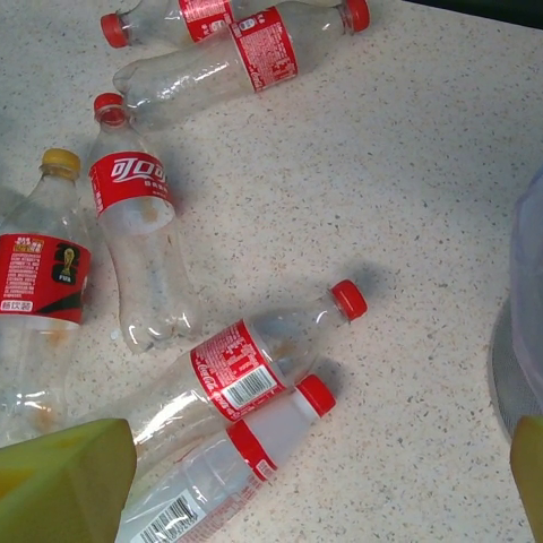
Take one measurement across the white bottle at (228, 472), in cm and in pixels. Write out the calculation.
Real size ~ 4.9 cm
Edges: (203, 443), (250, 497)
Size in the image = sqrt((250 - 203)**2 + (497 - 443)**2) = 72 px
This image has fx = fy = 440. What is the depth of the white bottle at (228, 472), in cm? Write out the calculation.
Depth = focal length * real size / size in the image = 440 * 4.9 / 72 = 29.9 cm
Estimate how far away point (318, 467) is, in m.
0.336
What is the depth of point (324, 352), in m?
0.362
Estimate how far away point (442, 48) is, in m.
0.436
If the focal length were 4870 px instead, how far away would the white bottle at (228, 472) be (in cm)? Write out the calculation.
Depth = focal length * real size / size in the image = 4870 * 4.9 / 72 = 331.4 cm
